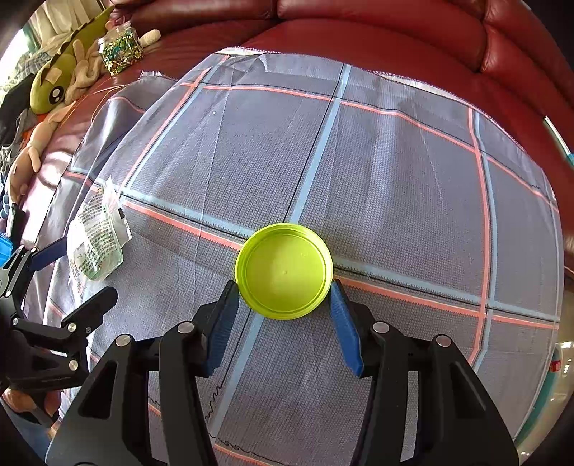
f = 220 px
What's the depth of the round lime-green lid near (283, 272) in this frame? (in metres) Approximately 0.128 m
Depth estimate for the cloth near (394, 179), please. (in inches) Approximately 5.9 in
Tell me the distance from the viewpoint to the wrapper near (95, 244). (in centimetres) Approximately 12.6 cm
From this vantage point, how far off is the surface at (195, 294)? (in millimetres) Approximately 136 mm
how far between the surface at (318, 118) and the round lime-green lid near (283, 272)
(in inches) Approximately 5.5 in
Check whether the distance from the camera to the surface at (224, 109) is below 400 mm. Yes
